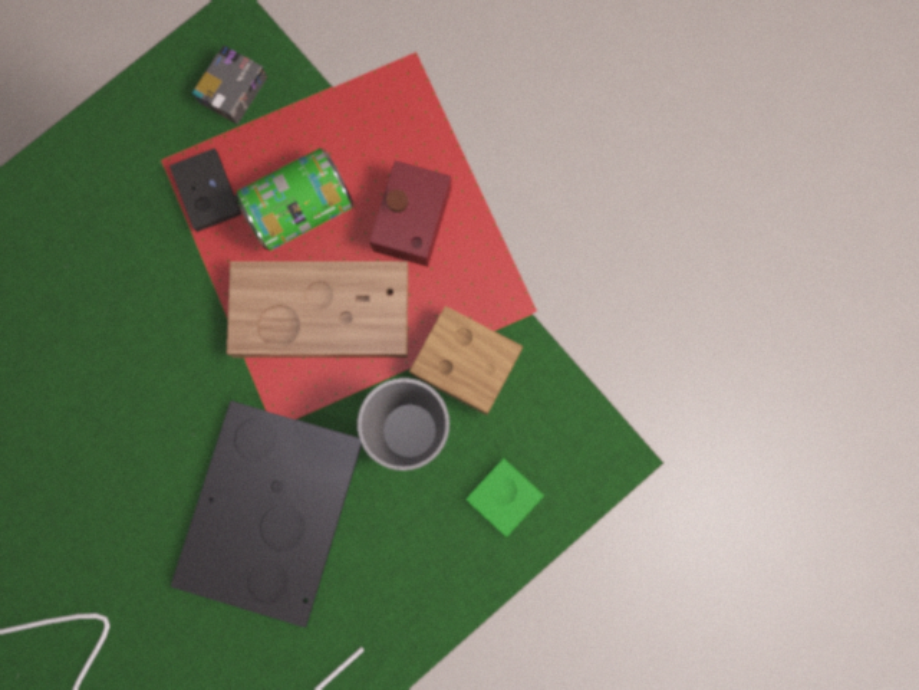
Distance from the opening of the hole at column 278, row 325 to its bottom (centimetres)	0.8
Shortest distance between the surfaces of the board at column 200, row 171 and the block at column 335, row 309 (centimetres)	5.5
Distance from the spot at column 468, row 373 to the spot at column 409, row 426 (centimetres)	9.1
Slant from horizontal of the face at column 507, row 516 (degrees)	0
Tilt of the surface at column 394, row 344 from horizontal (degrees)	0
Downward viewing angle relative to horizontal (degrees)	82
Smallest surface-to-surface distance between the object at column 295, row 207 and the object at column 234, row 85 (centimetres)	8.6
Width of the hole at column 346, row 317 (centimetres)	1.4
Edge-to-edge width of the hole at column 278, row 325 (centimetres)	4.6
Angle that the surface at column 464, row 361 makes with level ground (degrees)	0
